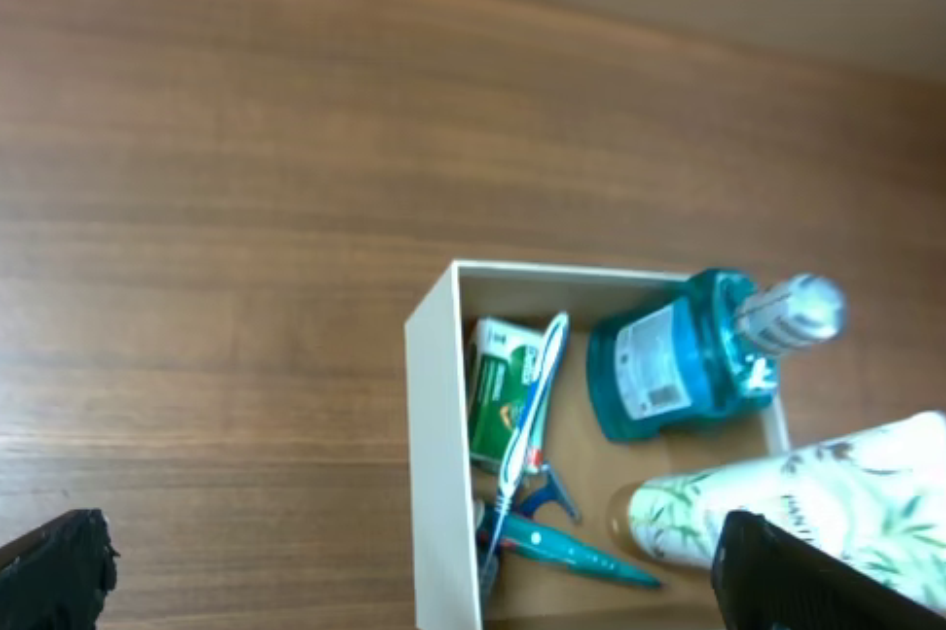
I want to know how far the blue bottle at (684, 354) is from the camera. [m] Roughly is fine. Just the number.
0.34

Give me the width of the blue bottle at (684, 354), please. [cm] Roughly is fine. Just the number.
8

